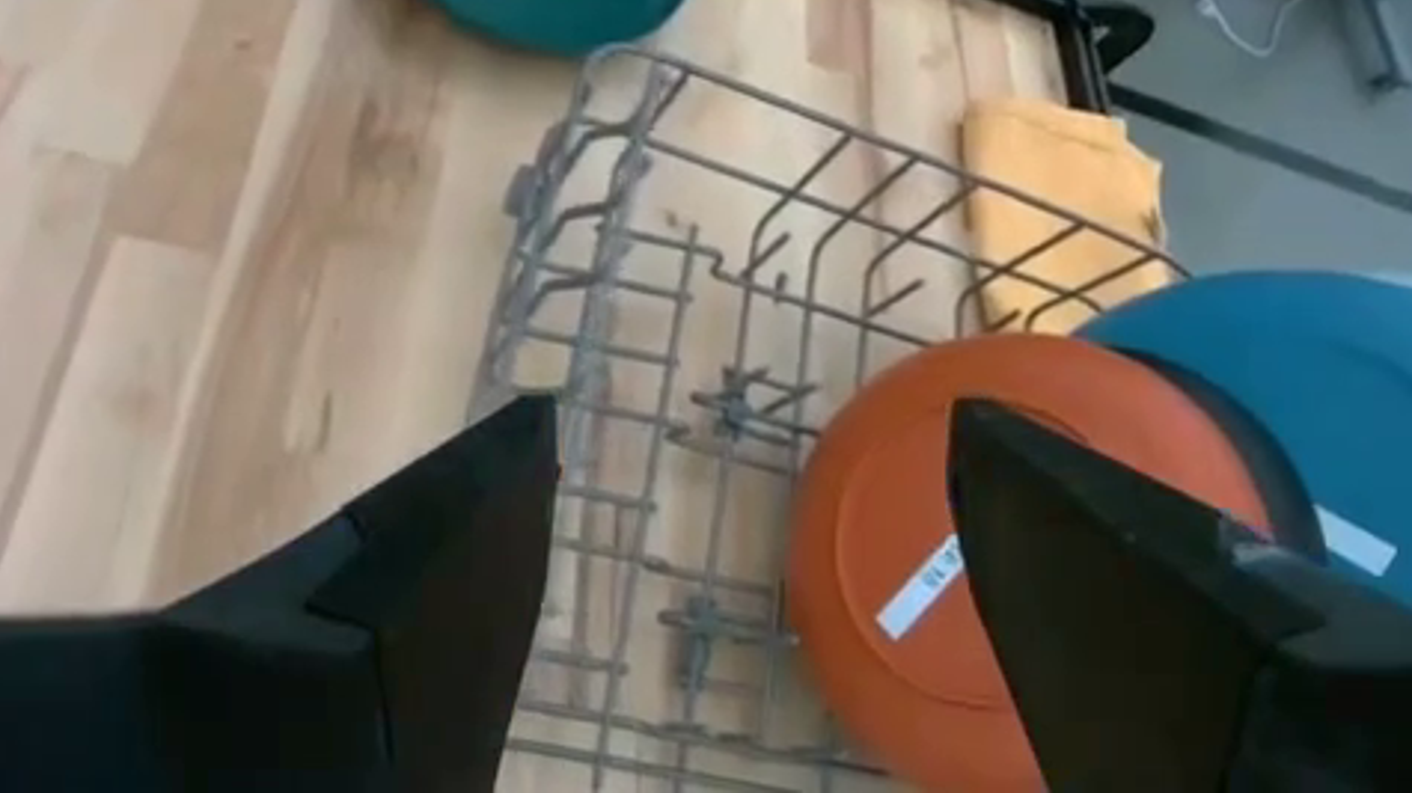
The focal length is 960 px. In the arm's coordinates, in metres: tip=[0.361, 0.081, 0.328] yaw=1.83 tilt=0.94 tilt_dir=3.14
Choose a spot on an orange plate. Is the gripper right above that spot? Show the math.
Orange plate: at (914, 690)
Where the gripper would land: (411, 718)
Offset right in the picture ~ 0.183 m
Offset up in the picture ~ 0.008 m
Picture right, in the arm's axes = (cos(yaw), sin(yaw)) = (cos(1.83), sin(1.83)) = (-0.256, 0.967)
Picture up, in the arm's axes = (-sin(yaw), cos(yaw)) = (-0.967, -0.256)
Move = offset right * picture right + offset up * picture up = 0.183 * (-0.256, 0.967) + 0.008 * (-0.967, -0.256) = (-0.055, 0.175) m
Target = tip + move = (0.361, 0.081) + (-0.055, 0.175) = (0.306, 0.256) m
Length of the move = sqrt((-0.055)**2 + 0.175**2) = 0.183 m
Lined up (within 0.02 m)? 0.183 >= 0.02, so no
